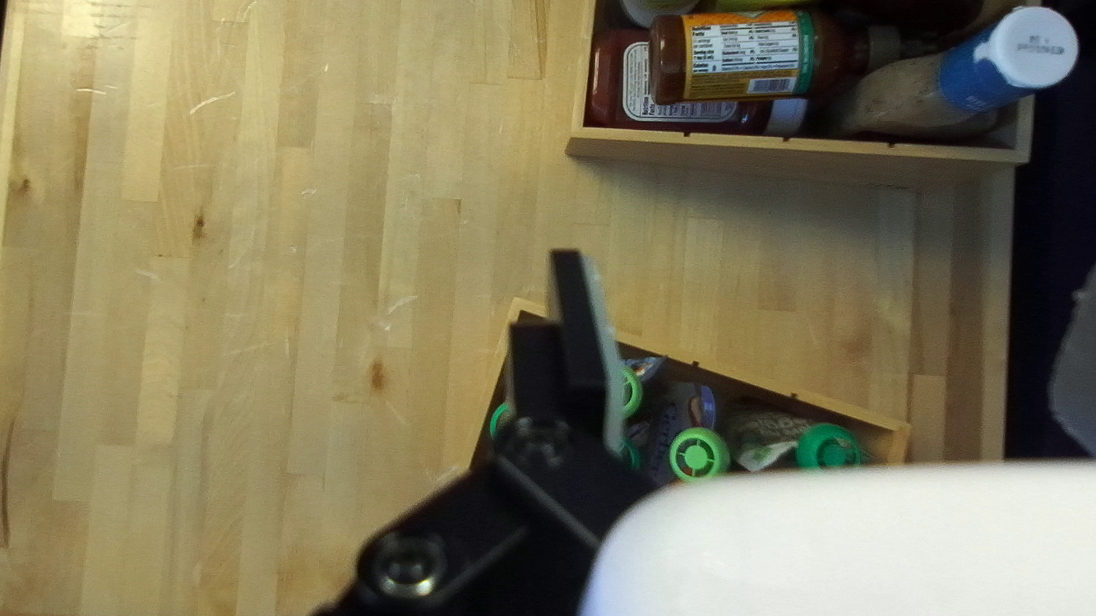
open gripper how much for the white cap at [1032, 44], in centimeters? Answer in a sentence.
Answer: The white cap at [1032, 44] has a width of 4.3 centimeters.
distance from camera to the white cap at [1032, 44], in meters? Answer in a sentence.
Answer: The white cap at [1032, 44] is at a depth of 0.427 meters.
